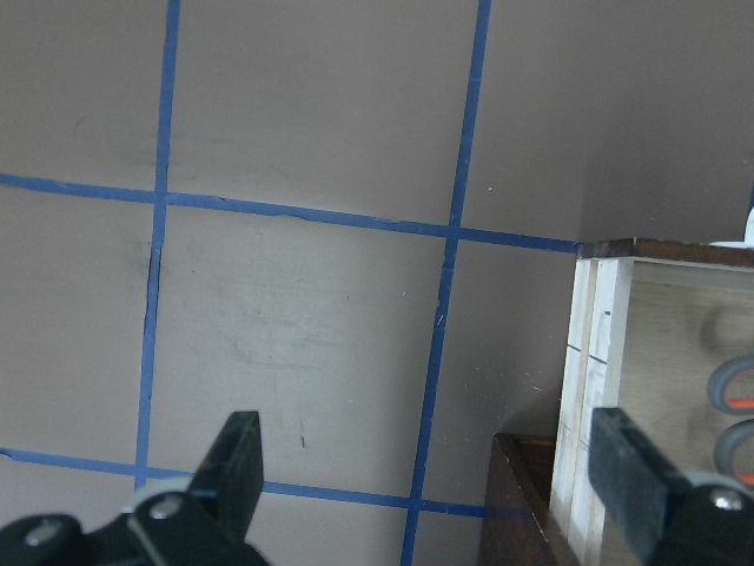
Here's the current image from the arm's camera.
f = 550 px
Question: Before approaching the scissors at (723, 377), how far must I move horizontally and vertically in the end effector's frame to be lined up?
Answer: 18.9 cm right and 5.5 cm down

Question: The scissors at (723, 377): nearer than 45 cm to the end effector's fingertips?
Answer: yes

